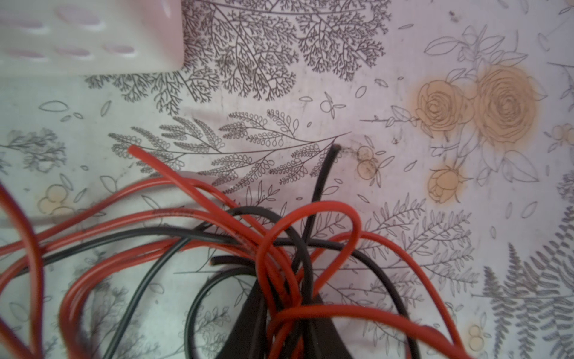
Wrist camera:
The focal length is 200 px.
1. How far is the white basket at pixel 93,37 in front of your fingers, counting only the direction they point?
1.5 centimetres.
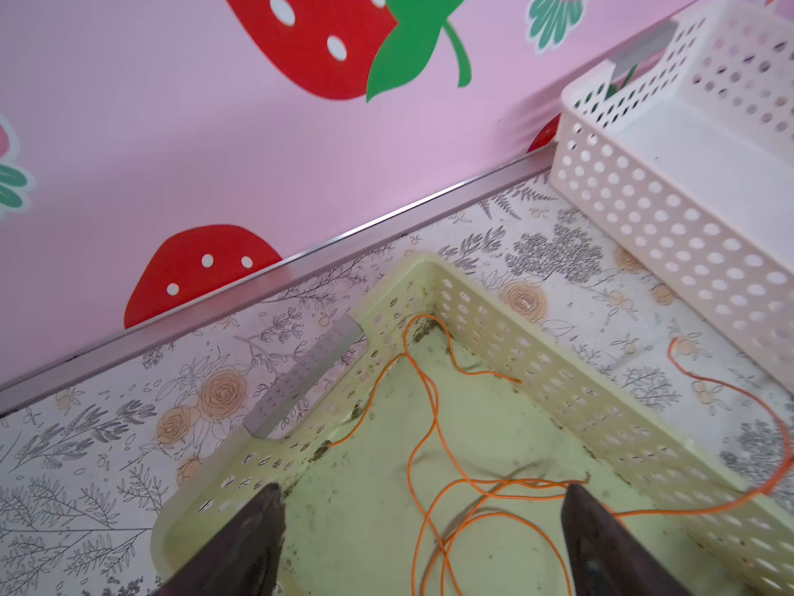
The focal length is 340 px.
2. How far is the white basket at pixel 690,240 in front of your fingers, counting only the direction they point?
16.9 centimetres.
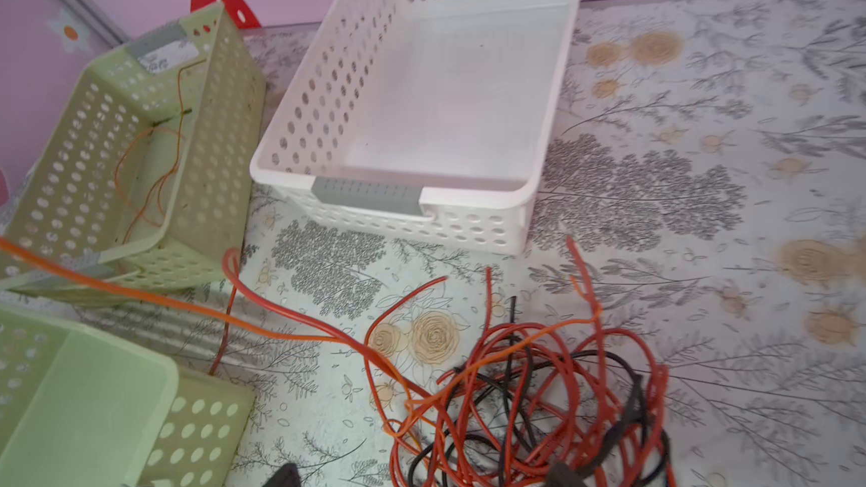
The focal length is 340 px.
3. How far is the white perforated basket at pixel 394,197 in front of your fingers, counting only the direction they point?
14.6 centimetres.
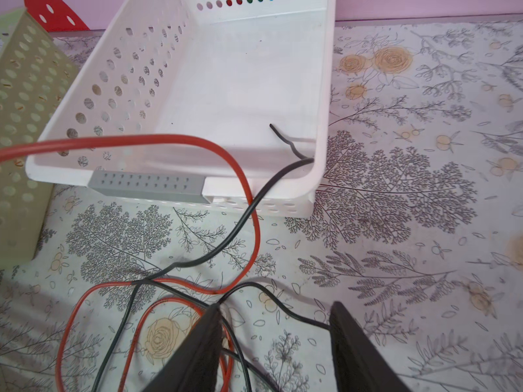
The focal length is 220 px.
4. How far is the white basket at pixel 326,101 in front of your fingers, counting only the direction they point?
7.2 centimetres.
